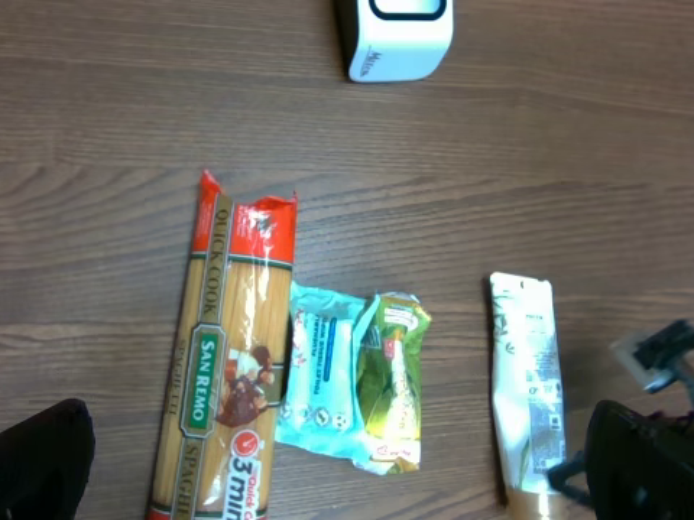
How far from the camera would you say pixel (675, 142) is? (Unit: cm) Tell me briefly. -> In camera coordinates, pixel (675, 142) has a depth of 55.5 centimetres.
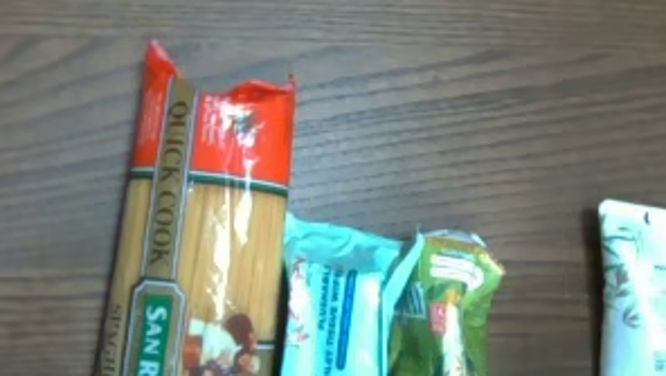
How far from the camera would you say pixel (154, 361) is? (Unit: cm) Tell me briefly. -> In camera coordinates, pixel (154, 361) has a depth of 34.1 centimetres.
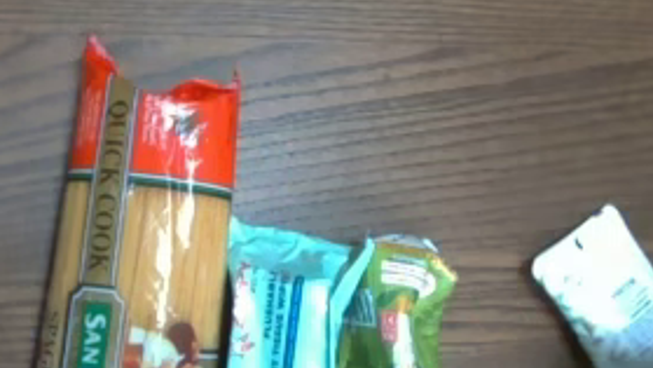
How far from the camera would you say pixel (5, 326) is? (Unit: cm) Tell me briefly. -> In camera coordinates, pixel (5, 326) has a depth of 35.7 centimetres.
